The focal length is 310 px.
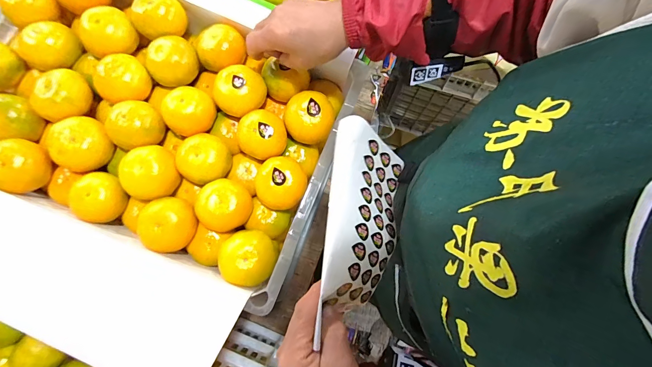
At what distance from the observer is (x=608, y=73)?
0.196 meters

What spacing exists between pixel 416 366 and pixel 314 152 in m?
0.283

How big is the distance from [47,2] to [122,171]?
0.280 m

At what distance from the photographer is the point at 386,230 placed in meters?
0.348

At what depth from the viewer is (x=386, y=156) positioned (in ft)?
1.221

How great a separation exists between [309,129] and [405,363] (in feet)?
0.931

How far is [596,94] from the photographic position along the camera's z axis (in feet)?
0.649

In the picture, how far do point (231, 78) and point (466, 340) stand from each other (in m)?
0.383

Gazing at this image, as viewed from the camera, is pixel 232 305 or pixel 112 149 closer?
pixel 232 305

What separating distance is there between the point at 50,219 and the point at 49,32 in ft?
0.864

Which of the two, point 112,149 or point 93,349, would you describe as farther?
point 112,149

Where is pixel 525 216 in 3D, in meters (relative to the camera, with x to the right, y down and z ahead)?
(0.113, 0.019, 0.175)

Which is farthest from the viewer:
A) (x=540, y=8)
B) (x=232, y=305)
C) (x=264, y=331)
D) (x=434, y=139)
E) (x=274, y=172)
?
(x=264, y=331)

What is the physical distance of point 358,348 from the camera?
1.209 metres

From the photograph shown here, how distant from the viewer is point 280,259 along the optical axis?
0.378m

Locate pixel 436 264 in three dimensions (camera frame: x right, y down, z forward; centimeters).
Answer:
(8.3, 6.1, 23.3)

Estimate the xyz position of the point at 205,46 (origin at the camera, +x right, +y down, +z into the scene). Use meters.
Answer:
(-0.165, -0.187, 0.422)

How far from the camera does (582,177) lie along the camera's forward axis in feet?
0.594

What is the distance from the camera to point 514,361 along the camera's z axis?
18.9 centimetres

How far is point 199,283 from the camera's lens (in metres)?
0.348

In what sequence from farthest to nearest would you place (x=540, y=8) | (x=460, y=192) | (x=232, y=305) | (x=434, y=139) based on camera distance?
(x=434, y=139)
(x=232, y=305)
(x=540, y=8)
(x=460, y=192)

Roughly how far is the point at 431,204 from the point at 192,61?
0.365 m

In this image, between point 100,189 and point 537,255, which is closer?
point 537,255
